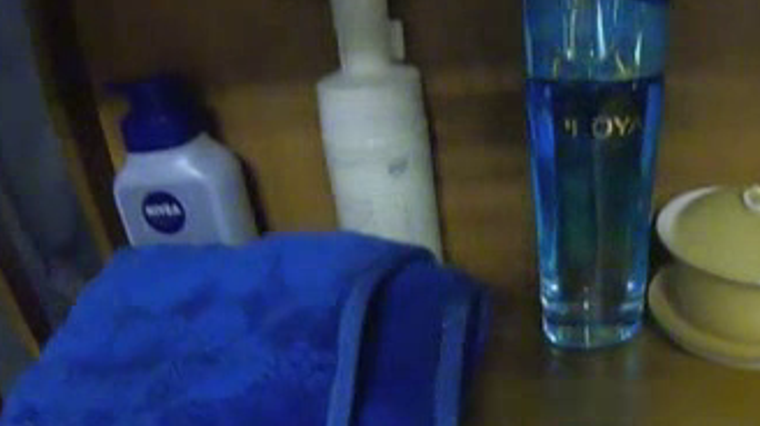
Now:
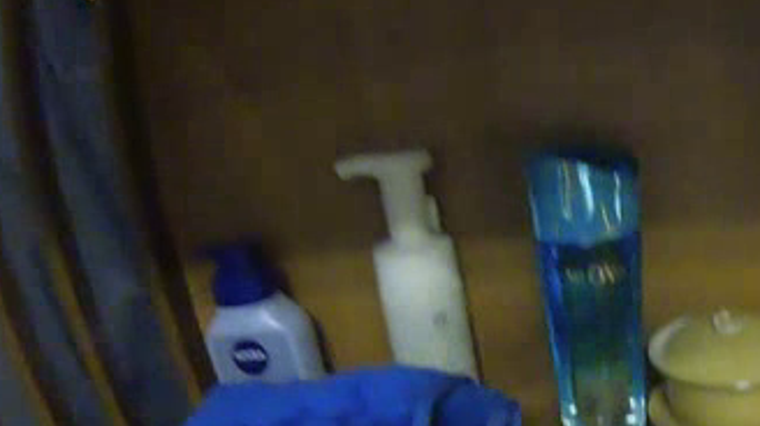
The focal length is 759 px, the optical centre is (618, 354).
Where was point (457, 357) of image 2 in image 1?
[414, 215]
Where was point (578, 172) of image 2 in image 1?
out of view
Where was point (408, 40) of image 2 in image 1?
out of view
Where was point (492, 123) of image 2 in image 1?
out of view
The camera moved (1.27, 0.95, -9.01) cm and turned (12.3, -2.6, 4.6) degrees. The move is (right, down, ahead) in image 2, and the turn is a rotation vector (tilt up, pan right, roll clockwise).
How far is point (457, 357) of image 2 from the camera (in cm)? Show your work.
In image 1: (414, 215)
Lens distortion: too large to triangulate
Estimated depth ≈ 45.6 cm
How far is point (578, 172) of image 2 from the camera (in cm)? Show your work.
In image 1: out of view, so can't triangulate
Estimated depth ≈ 37.0 cm
